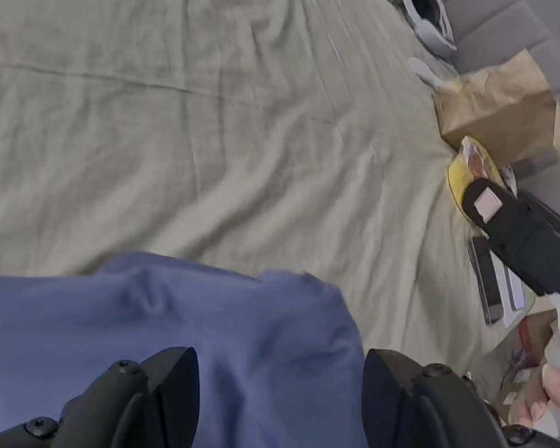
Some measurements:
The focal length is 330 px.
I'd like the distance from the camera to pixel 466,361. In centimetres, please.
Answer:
40.7
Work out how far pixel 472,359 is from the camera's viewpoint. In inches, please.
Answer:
16.5
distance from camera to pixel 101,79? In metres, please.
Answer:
0.236
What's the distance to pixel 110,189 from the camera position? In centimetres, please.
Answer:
21.8
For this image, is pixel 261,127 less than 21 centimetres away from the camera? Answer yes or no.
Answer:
no
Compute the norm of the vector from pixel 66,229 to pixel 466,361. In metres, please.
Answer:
0.508
